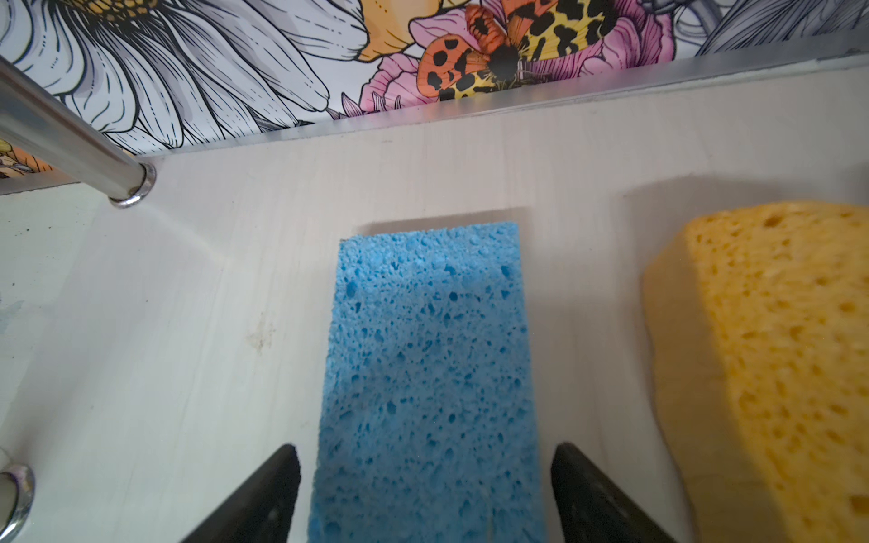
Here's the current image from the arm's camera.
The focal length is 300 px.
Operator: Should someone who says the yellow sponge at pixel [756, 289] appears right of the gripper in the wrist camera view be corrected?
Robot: No
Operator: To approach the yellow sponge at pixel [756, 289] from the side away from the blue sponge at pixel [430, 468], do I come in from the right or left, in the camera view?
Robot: Right
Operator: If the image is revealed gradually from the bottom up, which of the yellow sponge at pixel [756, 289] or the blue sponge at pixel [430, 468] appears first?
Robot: The blue sponge
